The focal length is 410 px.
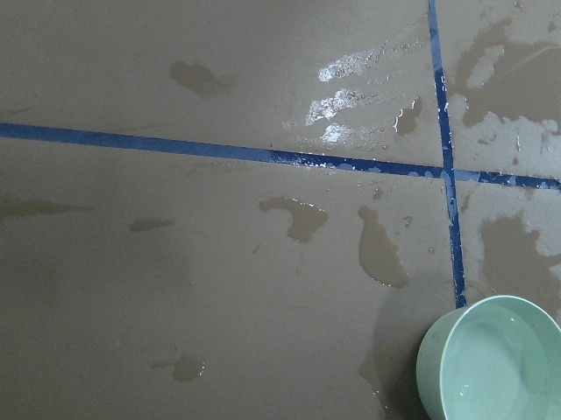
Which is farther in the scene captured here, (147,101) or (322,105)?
(322,105)

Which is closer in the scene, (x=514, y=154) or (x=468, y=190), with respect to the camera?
(x=468, y=190)

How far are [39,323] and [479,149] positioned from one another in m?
0.368

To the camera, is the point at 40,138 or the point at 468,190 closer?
the point at 40,138

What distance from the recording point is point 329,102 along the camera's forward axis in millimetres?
331

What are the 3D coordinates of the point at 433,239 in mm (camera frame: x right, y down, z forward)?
(125, 22, 334)

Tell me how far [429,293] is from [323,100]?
176 millimetres

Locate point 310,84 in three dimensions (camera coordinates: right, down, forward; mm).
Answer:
(24, -104, 330)

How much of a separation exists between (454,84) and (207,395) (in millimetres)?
332

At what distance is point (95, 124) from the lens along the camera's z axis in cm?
27.6

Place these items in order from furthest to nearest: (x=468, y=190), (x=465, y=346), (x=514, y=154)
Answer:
1. (x=514, y=154)
2. (x=468, y=190)
3. (x=465, y=346)

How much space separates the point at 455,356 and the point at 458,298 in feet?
0.150

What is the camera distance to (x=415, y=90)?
35.9 centimetres

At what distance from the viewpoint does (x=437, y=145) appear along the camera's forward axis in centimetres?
35.4

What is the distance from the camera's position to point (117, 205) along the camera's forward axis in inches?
10.63

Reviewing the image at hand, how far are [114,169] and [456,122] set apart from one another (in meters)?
0.288

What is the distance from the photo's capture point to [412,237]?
1.078 ft

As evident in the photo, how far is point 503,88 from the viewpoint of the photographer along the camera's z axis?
38.9cm

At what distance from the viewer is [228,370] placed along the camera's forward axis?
26.9 centimetres

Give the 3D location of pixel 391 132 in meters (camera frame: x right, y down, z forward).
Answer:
(0.093, -0.067, 0.343)

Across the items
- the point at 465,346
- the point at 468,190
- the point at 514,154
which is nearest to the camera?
the point at 465,346

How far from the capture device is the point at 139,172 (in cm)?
27.8

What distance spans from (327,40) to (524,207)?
23.0cm
